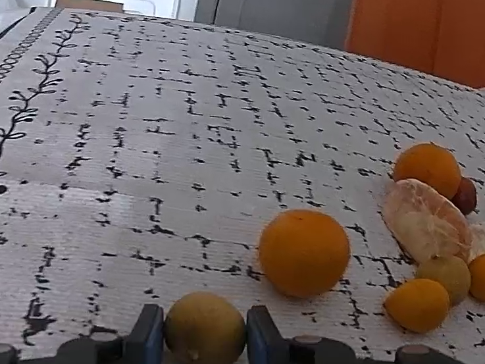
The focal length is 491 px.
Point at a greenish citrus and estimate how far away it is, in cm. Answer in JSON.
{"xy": [205, 332], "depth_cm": 14.2}
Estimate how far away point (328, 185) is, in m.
0.288
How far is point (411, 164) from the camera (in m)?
0.278
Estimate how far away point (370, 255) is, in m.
0.241
